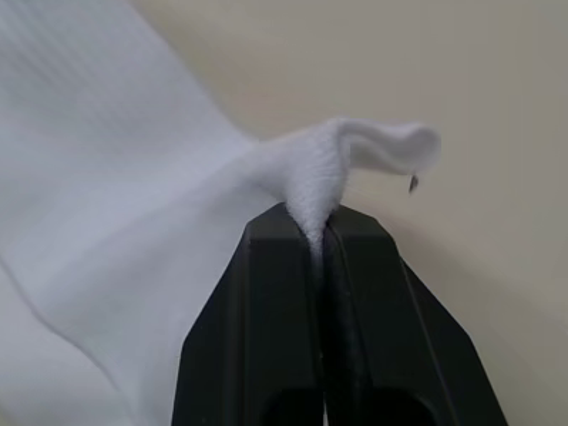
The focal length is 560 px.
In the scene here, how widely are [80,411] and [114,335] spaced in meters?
0.03

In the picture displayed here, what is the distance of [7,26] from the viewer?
0.530 ft

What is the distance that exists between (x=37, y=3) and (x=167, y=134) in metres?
0.06

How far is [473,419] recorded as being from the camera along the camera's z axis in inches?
2.41

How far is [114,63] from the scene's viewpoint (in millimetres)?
161

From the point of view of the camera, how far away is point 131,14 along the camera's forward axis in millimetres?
164

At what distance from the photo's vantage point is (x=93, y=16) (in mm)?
162

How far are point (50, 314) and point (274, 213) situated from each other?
94mm

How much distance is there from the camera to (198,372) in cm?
6.4

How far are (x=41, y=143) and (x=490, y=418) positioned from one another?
14.6cm

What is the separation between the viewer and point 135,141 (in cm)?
15.8

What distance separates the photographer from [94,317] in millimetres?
144

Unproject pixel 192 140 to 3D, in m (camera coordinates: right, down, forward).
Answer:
(-0.026, -0.021, 0.157)

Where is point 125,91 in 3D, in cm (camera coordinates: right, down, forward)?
(-4.7, -3.6, 16.0)

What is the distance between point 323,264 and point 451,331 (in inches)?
0.76

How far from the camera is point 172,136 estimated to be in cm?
15.8

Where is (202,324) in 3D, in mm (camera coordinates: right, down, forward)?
(-10, 13, 69)
